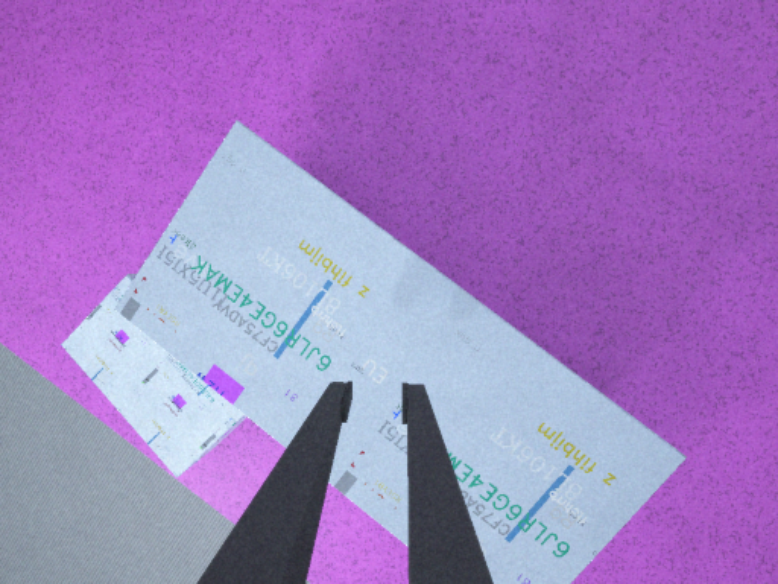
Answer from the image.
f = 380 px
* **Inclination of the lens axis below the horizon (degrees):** 82
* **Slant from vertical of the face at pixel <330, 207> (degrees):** 90
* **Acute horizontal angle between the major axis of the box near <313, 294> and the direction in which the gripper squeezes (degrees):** 36
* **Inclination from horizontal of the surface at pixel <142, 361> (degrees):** 0
